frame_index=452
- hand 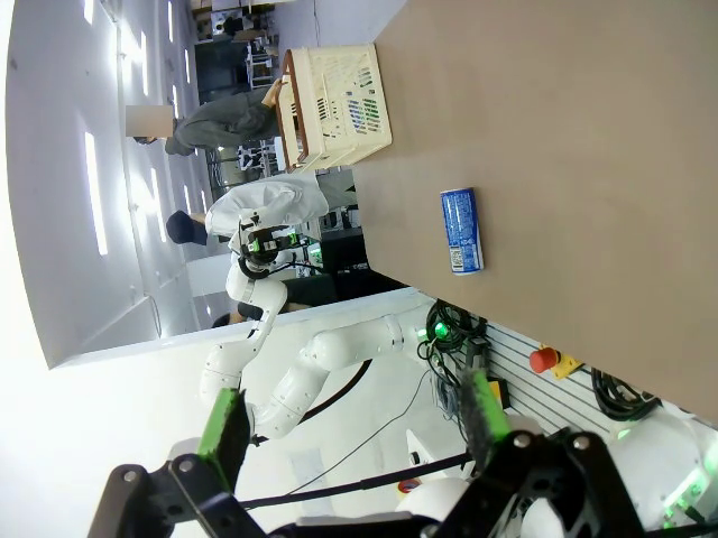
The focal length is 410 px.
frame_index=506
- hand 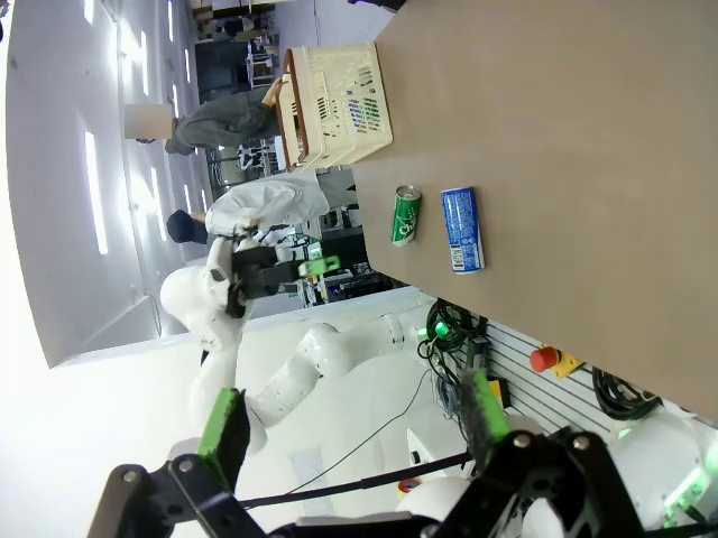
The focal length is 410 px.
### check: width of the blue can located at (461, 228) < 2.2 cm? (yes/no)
no

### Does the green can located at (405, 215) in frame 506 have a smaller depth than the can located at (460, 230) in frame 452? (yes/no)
no

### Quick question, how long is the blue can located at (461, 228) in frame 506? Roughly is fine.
13 cm

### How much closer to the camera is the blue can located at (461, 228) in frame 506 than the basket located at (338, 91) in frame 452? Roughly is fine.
23 cm

